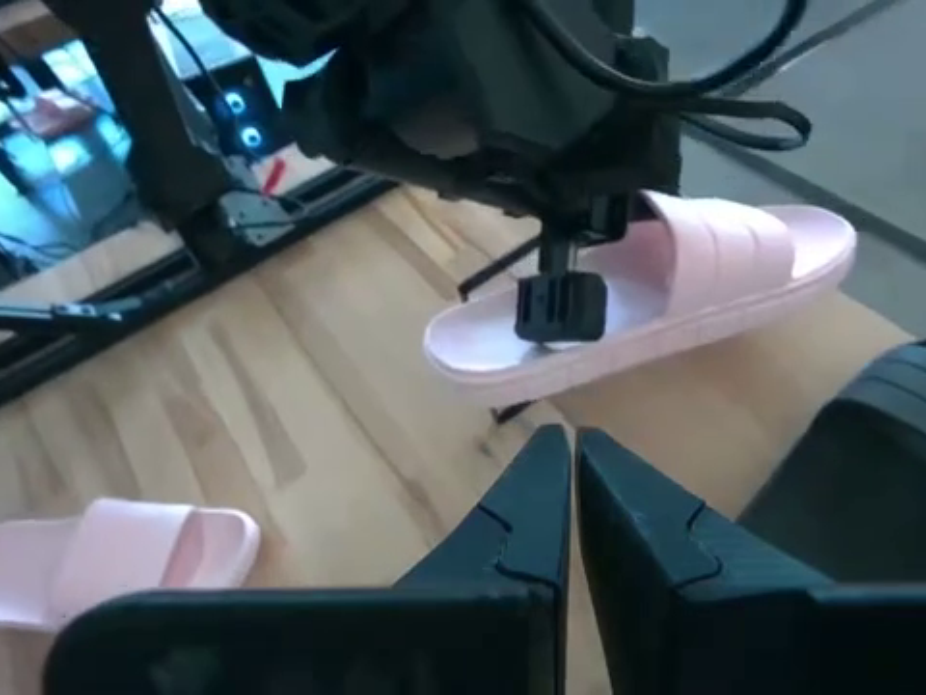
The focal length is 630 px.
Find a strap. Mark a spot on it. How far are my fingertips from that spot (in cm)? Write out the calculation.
Where the fingertips would meet: at (586, 452), depth ≈ 10.9 cm
Strap: at (124, 543), depth ≈ 46.6 cm
Ahead = object depth − fingertip depth = 46.6 − 10.9 = 35.7 cm
Right of the fingertips ≈ -31.0 cm
Down from the fingertips ≈ 12.9 cm
Total distance = √(ahead² + right² + down²) = √(35.7² + (-31.0)² + 12.9²) = 49.0 cm
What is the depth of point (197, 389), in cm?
62.2
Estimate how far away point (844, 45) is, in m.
2.378
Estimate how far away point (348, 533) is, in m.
0.511
